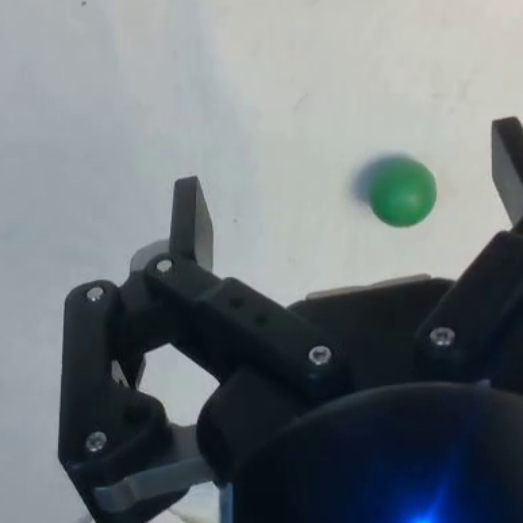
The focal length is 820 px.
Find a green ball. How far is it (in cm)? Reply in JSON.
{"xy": [403, 184], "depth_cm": 49.9}
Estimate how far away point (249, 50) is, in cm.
47.6
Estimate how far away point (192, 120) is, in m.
0.51
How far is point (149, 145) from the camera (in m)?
0.52
